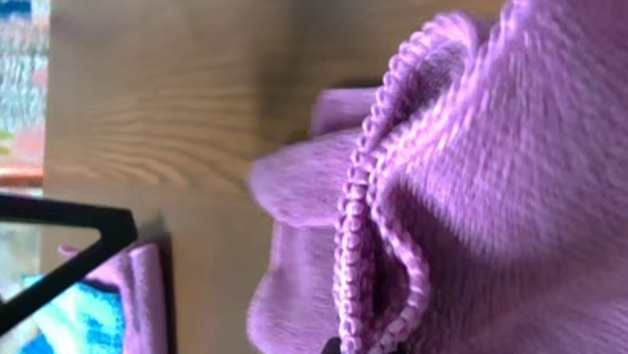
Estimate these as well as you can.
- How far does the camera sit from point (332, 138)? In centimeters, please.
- 22.9 centimeters.
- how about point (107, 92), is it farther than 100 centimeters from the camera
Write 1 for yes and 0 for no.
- 0
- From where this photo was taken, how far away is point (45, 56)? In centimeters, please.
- 99.6 centimeters.
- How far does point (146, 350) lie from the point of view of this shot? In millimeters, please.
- 388 millimeters.
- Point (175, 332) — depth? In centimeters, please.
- 40.2 centimeters.
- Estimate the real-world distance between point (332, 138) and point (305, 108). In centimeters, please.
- 5.6 centimeters.
